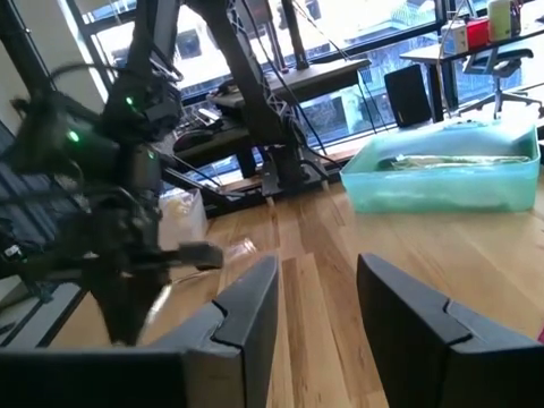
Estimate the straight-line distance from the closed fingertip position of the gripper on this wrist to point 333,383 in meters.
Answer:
0.238

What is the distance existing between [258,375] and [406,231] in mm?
438

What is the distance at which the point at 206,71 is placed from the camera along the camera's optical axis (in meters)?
3.401

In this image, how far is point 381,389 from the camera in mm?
285

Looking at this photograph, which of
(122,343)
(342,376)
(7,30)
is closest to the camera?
(342,376)

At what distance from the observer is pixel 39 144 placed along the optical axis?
30.7 cm

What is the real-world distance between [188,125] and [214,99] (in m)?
0.161

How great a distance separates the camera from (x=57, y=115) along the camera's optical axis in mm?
316

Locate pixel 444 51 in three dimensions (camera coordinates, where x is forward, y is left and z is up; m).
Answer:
(2.094, -1.011, 0.892)

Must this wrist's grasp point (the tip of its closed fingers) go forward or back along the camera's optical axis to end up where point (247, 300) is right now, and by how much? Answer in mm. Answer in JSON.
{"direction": "back", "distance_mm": 35}

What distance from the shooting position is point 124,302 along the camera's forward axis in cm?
33.6

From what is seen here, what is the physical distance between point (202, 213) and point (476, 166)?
44.1cm

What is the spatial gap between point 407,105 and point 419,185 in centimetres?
289.2

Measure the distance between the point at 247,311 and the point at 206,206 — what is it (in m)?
0.651

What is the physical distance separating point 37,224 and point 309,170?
8.793 ft

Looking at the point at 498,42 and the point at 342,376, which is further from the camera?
the point at 498,42

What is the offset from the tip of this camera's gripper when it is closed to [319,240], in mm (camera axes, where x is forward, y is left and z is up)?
(411, -52, -34)

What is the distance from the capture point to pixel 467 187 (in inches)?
17.87

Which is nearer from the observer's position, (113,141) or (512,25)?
(113,141)

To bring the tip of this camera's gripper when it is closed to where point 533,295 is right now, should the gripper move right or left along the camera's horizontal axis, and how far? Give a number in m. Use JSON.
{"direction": "right", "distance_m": 0.221}

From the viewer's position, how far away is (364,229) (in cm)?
51.2

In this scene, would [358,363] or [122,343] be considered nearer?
[358,363]

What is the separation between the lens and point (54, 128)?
310mm

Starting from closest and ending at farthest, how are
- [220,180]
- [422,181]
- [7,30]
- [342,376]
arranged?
[342,376], [422,181], [7,30], [220,180]

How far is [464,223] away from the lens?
1.480 ft

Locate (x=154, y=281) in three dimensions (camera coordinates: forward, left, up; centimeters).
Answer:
(34.9, 11.0, -7.3)

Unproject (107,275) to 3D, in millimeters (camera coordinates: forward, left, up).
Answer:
(335, 147, -64)
